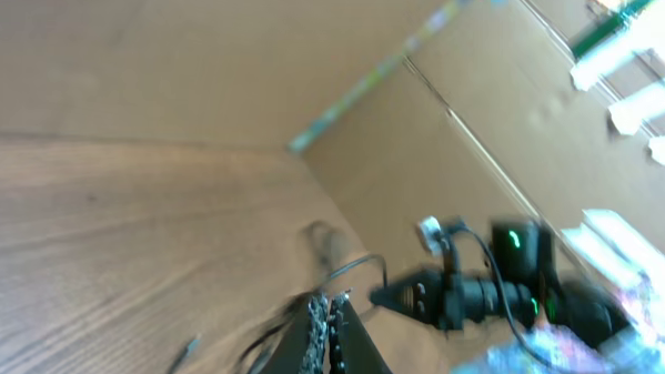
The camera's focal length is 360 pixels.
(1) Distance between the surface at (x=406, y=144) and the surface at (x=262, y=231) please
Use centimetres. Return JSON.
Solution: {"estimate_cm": 52.3}
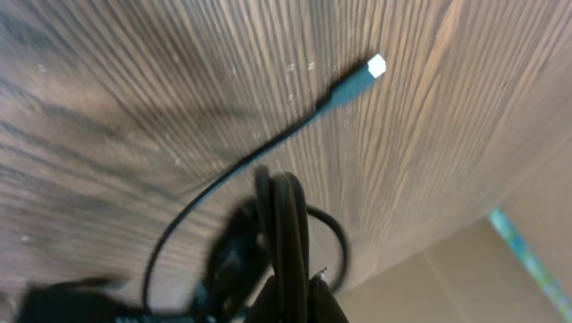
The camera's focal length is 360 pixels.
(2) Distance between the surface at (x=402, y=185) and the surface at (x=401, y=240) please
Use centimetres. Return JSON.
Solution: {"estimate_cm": 32.2}
